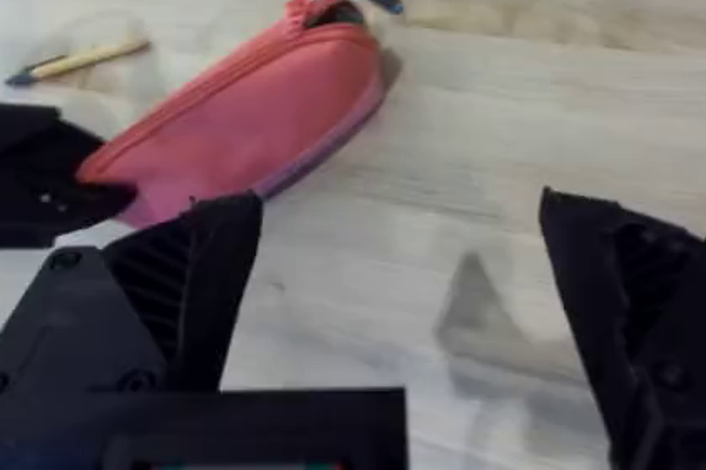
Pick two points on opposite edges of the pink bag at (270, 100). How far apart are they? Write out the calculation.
True span ≈ 21.3 cm
Endpoints: (132, 225), (361, 19)
Apparent span = √((361 − 132)² + (225 − 19)²) = 308 px
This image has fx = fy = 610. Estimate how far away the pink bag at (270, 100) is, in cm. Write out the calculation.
Depth = focal length × true span / apparent span = 610 × 21.3 / 308 = 42.2 cm
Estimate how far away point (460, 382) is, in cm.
39.8
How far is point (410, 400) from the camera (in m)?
0.403
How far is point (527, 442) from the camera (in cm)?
38.0
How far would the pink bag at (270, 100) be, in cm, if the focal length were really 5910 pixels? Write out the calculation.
Depth = focal length × true span / apparent span = 5910 × 21.3 / 308 = 408.7 cm
